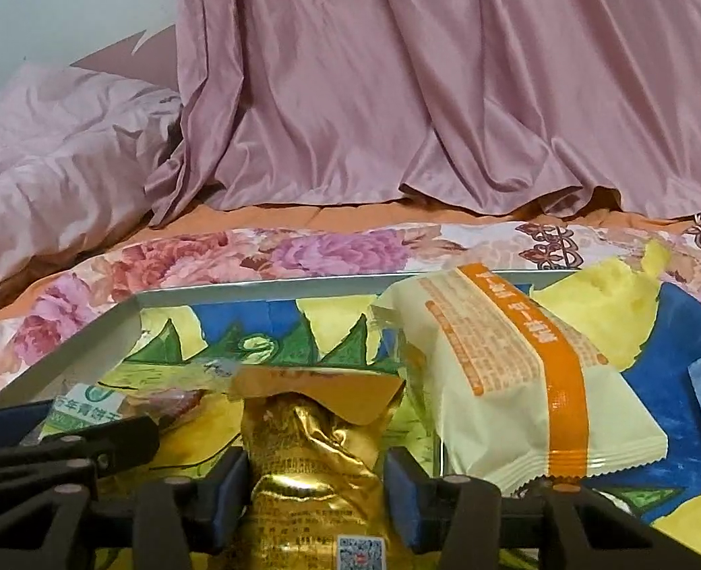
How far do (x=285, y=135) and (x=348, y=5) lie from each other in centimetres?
26.2

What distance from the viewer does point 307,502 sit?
0.12 meters

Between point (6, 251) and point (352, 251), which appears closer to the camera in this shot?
point (352, 251)

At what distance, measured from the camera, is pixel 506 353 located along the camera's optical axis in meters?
0.16

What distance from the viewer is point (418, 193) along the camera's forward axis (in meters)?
0.68

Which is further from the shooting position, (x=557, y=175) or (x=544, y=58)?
(x=544, y=58)

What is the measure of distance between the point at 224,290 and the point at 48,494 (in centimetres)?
26.8

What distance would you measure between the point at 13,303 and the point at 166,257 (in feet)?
0.92

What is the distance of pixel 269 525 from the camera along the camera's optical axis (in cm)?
11.2

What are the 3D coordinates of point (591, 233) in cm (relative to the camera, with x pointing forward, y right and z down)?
(40.3, 21.2, -5.0)

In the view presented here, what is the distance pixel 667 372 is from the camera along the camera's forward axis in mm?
214

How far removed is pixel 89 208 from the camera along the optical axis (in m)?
0.69

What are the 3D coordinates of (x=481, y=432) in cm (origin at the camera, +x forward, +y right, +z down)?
(14.6, 4.1, 4.5)

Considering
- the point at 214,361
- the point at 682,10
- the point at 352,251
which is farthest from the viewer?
the point at 682,10

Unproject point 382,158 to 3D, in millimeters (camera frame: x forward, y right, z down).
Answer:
(768, 51, -198)

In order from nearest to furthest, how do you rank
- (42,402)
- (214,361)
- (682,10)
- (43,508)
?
(43,508) → (42,402) → (214,361) → (682,10)

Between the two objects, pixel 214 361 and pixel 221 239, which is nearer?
pixel 214 361

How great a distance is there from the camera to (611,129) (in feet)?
2.17

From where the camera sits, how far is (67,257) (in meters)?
0.65

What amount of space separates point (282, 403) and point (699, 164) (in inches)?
29.94

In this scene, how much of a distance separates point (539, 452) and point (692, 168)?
2.310ft

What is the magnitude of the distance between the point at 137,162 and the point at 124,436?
2.520 feet

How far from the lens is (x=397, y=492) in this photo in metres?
0.11
